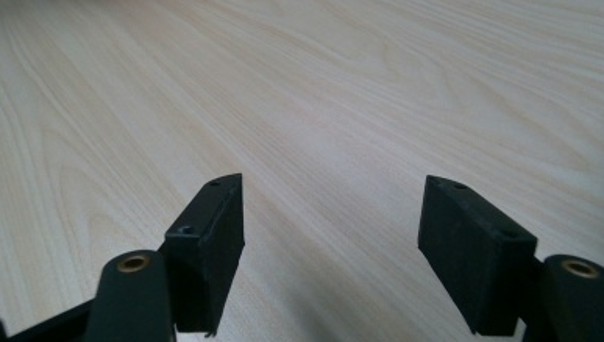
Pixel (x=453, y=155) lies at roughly 15.2 cm from the camera.
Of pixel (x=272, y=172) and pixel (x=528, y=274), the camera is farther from pixel (x=272, y=172).
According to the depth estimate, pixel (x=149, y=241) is 14.6 cm from the camera.
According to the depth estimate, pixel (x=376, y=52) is 20.0 cm from the camera.
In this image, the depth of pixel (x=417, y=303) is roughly 11.8 cm.
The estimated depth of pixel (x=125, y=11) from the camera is 27.1 cm.
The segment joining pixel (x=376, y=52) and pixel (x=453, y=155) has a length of 8.3 cm.
